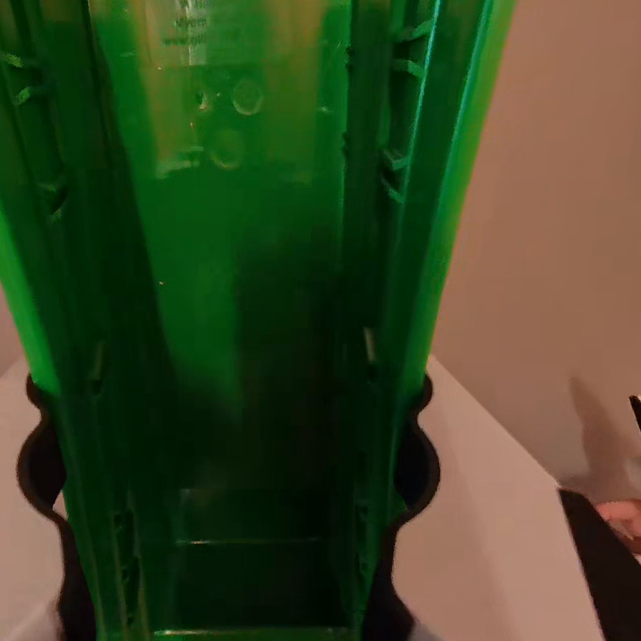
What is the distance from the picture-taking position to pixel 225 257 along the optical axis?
184 mm

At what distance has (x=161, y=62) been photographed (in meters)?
0.165

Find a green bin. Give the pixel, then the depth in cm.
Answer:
(216,173), 17.5 cm

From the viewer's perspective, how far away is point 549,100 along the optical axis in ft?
1.299

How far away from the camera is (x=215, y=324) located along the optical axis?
0.623 ft

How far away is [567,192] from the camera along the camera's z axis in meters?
0.414

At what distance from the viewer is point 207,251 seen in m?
0.182

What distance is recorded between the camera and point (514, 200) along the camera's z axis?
40.6 centimetres

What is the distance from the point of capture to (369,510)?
153mm
